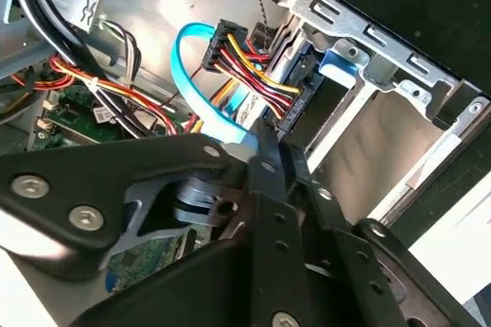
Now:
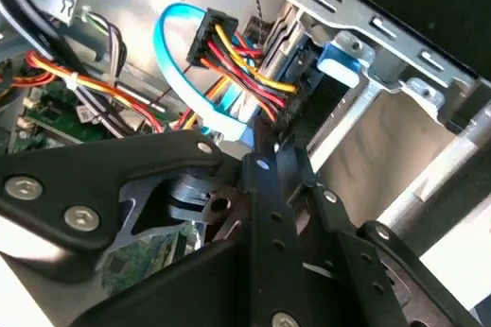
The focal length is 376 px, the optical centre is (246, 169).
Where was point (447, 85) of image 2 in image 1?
[432, 85]
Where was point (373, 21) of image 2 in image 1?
[366, 30]
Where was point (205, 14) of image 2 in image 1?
[218, 25]
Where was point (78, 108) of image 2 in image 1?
[94, 109]
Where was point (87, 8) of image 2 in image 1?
[104, 17]
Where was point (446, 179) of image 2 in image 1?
[435, 170]
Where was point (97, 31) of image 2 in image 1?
[113, 38]
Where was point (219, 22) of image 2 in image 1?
[231, 31]
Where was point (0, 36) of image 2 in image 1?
[25, 44]
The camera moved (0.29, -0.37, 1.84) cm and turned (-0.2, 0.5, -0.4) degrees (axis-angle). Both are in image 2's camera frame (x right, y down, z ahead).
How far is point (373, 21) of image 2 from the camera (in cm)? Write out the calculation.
Match in image 1: (366, 30)
Lens distortion: small
Corrected for the turn = (366, 30) rotated by (0.2, -0.5, 0.4) degrees = (364, 30)
Parallax in x = 364 − 373 = -9 px, too small to triangulate
Depth by eye ≈ 12.8 cm
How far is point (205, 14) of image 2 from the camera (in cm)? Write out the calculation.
Match in image 1: (218, 25)
Lens distortion: small
Corrected for the turn = (218, 25) rotated by (0.2, -0.5, 0.4) degrees = (216, 23)
Parallax in x = 216 − 205 = 11 px
Pixels from centre = 216 − 246 = -30 px
Depth = (focal length × move right − pixels from centre × move ahead) ÷ parallax = (376 × 0.29 − (-30) × 1.84) ÷ 11 = (109.04 − (-55.2)) ÷ 11 = 164.24 ÷ 11 = 14.9 cm
